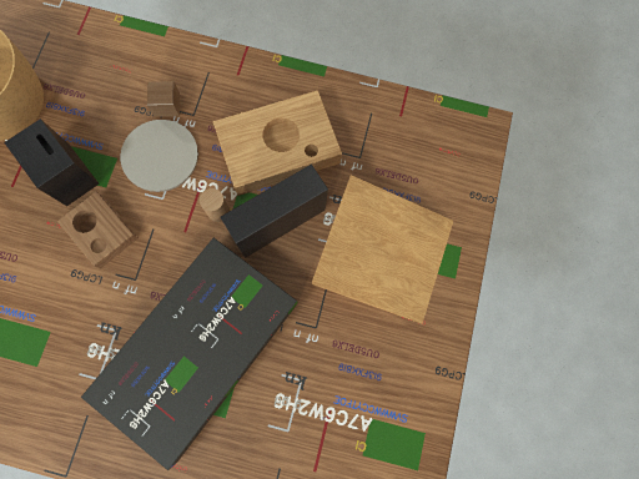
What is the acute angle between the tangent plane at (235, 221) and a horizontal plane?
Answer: 0°.
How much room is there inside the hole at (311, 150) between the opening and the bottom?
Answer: 0.016 m.
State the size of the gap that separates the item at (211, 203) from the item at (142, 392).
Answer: 0.025 m.
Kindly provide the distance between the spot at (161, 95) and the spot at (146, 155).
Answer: 0.069 m.
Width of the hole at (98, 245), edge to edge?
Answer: 0.017 m.
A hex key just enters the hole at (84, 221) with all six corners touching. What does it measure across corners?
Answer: 0.025 m.
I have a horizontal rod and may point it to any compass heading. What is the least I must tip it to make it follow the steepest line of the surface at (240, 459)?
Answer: 0°.
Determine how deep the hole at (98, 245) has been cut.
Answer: 0.006 m.
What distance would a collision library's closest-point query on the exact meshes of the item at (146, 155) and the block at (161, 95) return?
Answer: 0.005 m.
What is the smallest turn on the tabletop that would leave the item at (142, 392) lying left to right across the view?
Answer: 53°.
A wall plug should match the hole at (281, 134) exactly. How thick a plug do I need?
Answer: 0.041 m.
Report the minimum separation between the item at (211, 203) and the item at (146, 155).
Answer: 0.040 m.
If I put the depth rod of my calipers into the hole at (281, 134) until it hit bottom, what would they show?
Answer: 0.014 m.
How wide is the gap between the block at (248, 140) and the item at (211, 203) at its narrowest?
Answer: 0.015 m.
